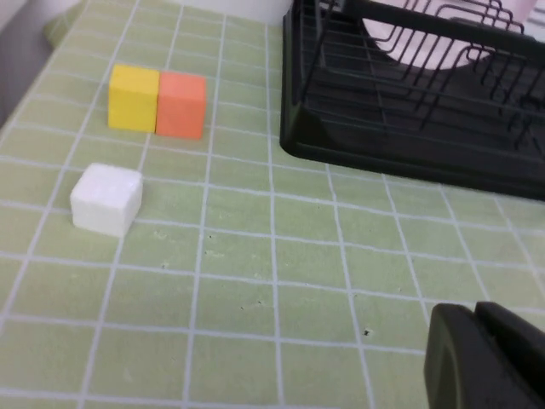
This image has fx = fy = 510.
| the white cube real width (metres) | 0.04 |
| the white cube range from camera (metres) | 0.31 |
